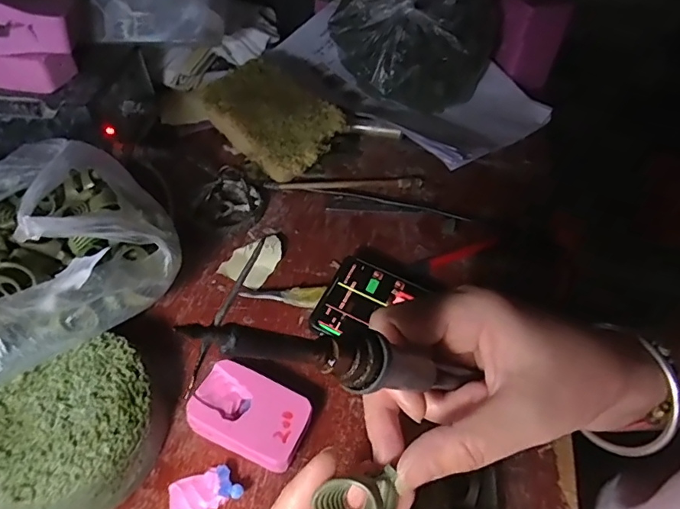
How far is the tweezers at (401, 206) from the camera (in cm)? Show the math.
Edges: (329, 192), (472, 218)
True size across the view ≈ 13.7 cm
Apparent size = √((472 - 329)² + (218 - 192)²) = 145 px
Focal length ≈ 480 px
Depth = focal length · true size / apparent size = 480 · 13.7 / 145 = 45.4 cm
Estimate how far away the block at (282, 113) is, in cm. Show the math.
Edges: (214, 80), (315, 164)
True size across the view ≈ 13.1 cm
Apparent size = √((315 - 214)² + (164 - 80)²) = 131 px
Depth = focal length · true size / apparent size = 480 · 13.1 / 131 = 48.0 cm
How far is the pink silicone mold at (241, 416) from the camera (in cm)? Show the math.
Edges: (196, 389), (300, 440)
True size across the view ≈ 7.3 cm
Apparent size = √((300 - 196)² + (440 - 389)²) = 116 px
Depth = focal length · true size / apparent size = 480 · 7.3 / 116 = 30.2 cm
